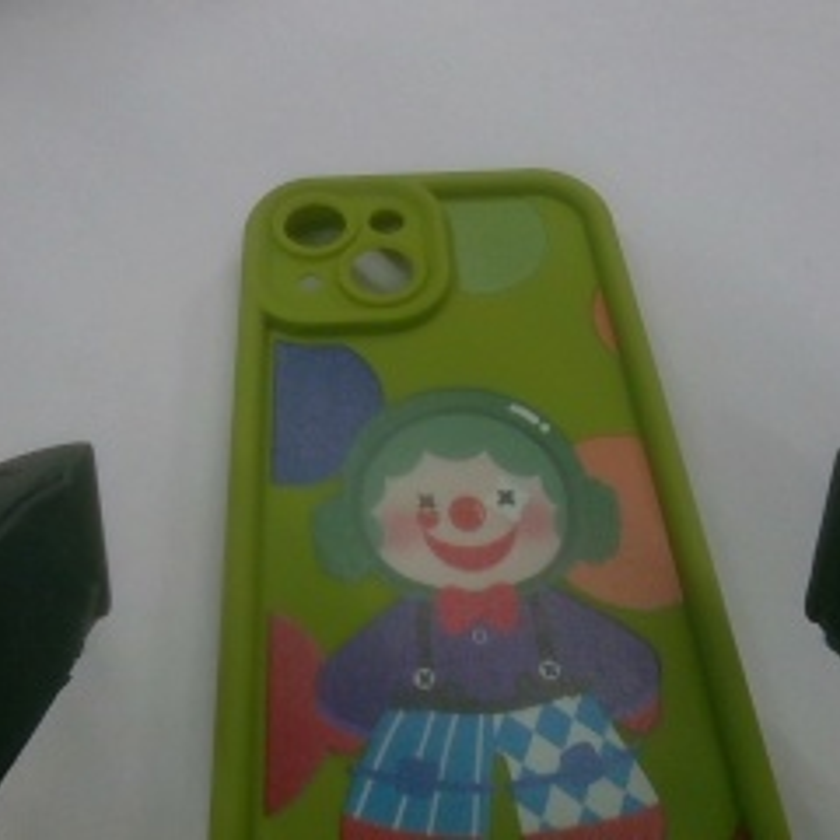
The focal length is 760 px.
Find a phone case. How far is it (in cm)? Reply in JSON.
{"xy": [484, 684], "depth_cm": 10.8}
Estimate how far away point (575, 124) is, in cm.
18.9
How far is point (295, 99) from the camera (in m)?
0.195
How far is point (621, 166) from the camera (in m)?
0.181
